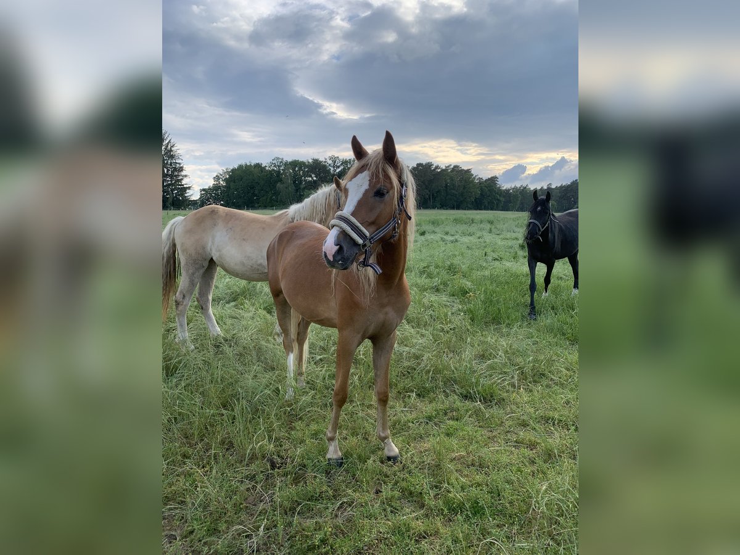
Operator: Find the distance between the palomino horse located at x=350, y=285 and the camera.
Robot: 2.51 meters.
